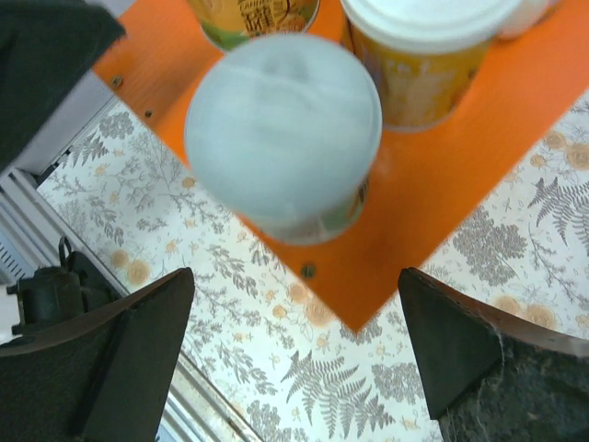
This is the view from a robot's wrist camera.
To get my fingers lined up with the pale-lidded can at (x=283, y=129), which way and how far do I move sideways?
About 0.4 centimetres to the left.
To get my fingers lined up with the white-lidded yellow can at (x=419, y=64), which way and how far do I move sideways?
About 4.4 centimetres to the right.
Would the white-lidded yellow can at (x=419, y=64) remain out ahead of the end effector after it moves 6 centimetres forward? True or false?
False.
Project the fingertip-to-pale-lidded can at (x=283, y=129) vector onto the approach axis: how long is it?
Roughly 1.8 centimetres ahead of the tips.
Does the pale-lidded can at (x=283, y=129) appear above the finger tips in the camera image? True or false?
True.
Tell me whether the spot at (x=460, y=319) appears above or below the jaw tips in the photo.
The spot at (x=460, y=319) appears below the jaw tips in the photo.
